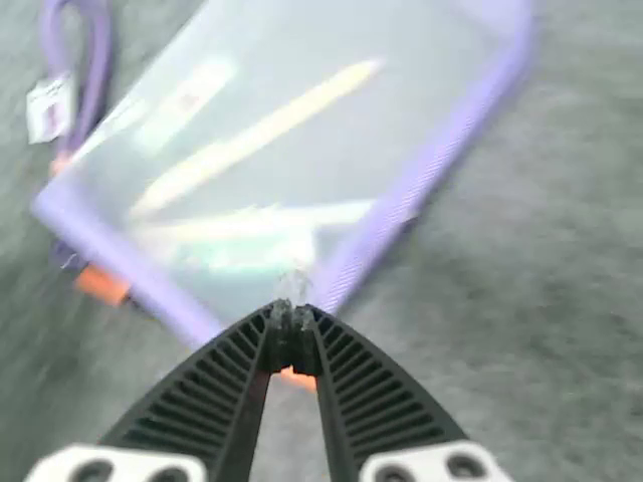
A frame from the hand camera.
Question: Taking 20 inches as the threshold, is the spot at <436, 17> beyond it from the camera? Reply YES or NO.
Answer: NO

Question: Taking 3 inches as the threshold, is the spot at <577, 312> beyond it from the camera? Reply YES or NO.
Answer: YES

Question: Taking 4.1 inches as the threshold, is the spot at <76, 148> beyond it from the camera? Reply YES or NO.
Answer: YES

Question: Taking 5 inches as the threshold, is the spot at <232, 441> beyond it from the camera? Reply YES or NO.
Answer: NO

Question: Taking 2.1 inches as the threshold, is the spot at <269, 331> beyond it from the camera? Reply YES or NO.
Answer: YES

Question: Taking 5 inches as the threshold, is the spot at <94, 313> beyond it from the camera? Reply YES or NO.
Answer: YES

